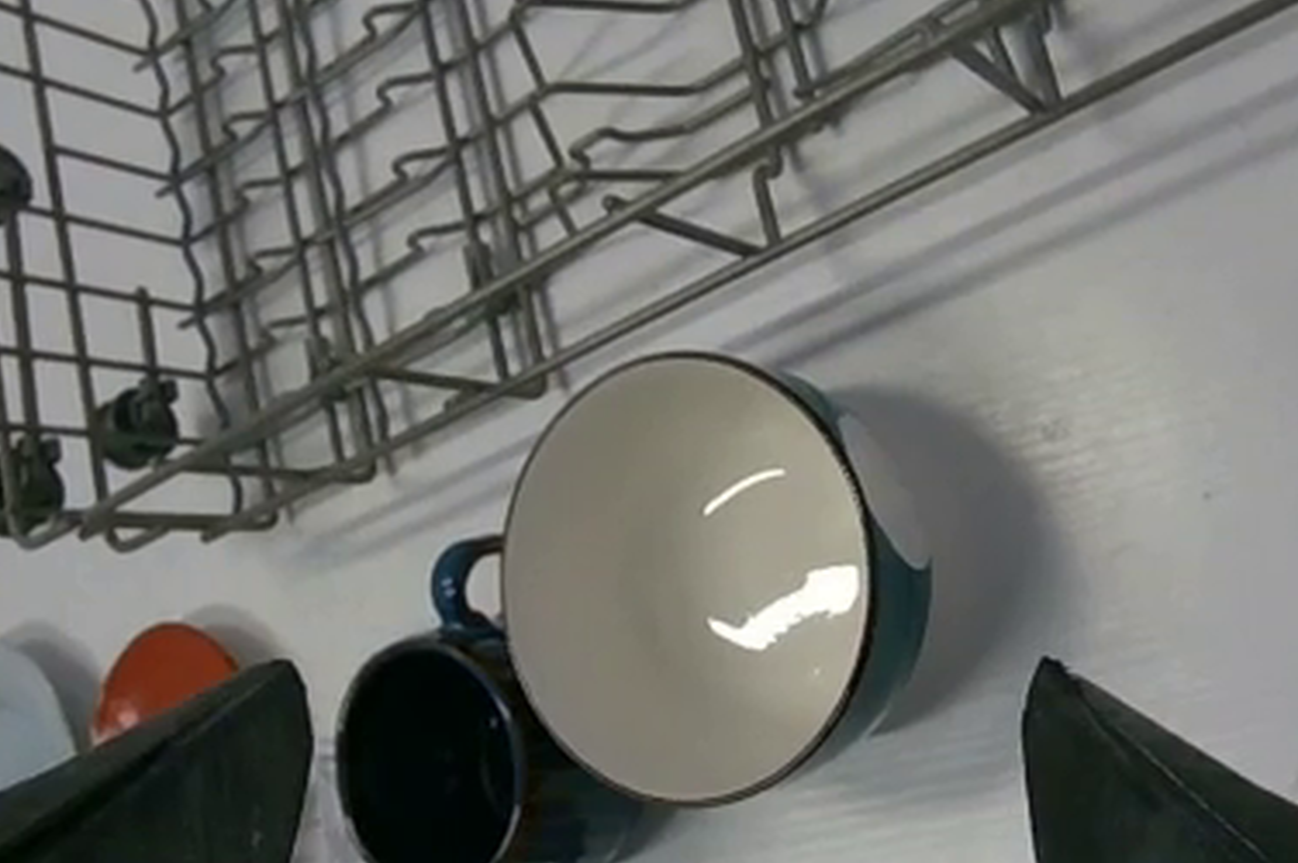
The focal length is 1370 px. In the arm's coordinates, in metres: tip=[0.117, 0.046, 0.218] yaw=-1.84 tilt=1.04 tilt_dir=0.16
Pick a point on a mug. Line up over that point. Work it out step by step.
Mug: pixel (467, 809)
Where the gripper would land: (1208, 634)
Gap right in the image ≈ -0.216 m
Gap up in the image ≈ -0.059 m
Image right, in the arm's axes = (cos(yaw), sin(yaw)) = (cos(-1.84), sin(-1.84)) = (-0.266, -0.964)
Image up, in the arm's axes = (-sin(yaw), cos(yaw)) = (0.964, -0.266)
Move = gap right × image right + gap up × image up = -0.216 × (-0.266, -0.964) + (-0.059) × (0.964, -0.266) = (0.001, 0.224) m
New position = tip + move = (0.117, 0.046) + (0.001, 0.224) = (0.118, 0.270) m
Length of the move = √(0.001² + 0.224²) = 0.224 m
Already lined up (within 0.02 m)? 0.224 ≥ 0.02, so no
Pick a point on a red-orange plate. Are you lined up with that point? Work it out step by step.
Red-orange plate: pixel (170, 661)
Where the gripper would land: (1208, 634)
Gap right in the image ≈ -0.384 m
Gap up in the image ≈ -0.020 m
Image right, in the arm's axes = (cos(yaw), sin(yaw)) = (cos(-1.84), sin(-1.84)) = (-0.266, -0.964)
Image up, in the arm's axes = (-sin(yaw), cos(yaw)) = (0.964, -0.266)
Move = gap right × image right + gap up × image up = -0.384 × (-0.266, -0.964) + (-0.020) × (0.964, -0.266) = (0.083, 0.375) m
New position = tip + move = (0.117, 0.046) + (0.083, 0.375) = (0.200, 0.421) m
Length of the move = √(0.083² + 0.375²) = 0.384 m
Lined up (within 0.02 m)? 0.384 ≥ 0.02, so no
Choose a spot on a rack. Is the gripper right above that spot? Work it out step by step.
Rack: pixel (353, 25)
Where the gripper would land: (1208, 634)
Gap right in the image ≈ -0.298 m
Gap up in the image ≈ 0.213 m
Image right, in the arm's axes = (cos(yaw), sin(yaw)) = (cos(-1.84), sin(-1.84)) = (-0.266, -0.964)
Image up, in the arm's axes = (-sin(yaw), cos(yaw)) = (0.964, -0.266)
Move = gap right × image right + gap up × image up = -0.298 × (-0.266, -0.964) + 0.213 × (0.964, -0.266) = (0.285, 0.231) m
New position = tip + move = (0.117, 0.046) + (0.285, 0.231) = (0.402, 0.277) m
Length of the move = √(0.285² + 0.231²) = 0.367 m
Lined up (within 0.02 m)? 0.367 ≥ 0.02, so no
